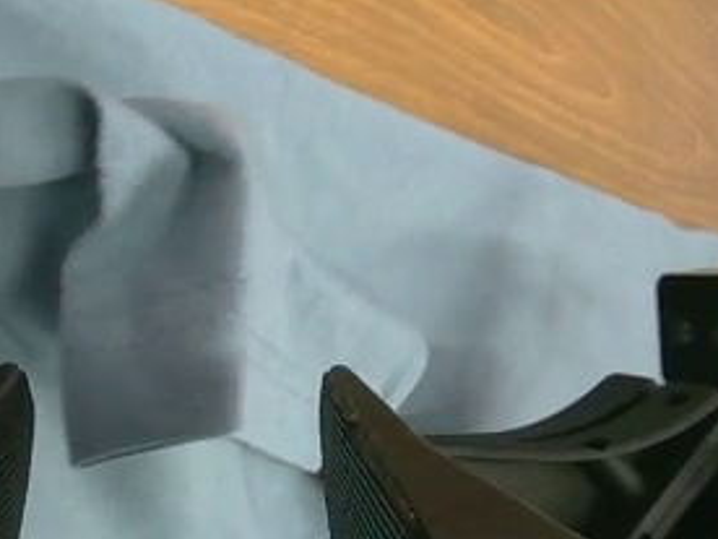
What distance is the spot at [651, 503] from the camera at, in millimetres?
Estimated at 302 millimetres.

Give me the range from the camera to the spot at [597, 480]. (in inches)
I'd say 12.0 inches.

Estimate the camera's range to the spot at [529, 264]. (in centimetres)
Approximately 41.4 centimetres.

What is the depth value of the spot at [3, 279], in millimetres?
Roughly 183 millimetres from the viewpoint.

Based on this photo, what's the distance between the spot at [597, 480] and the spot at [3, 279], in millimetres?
My estimate is 189 millimetres.

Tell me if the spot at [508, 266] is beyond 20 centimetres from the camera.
Yep.

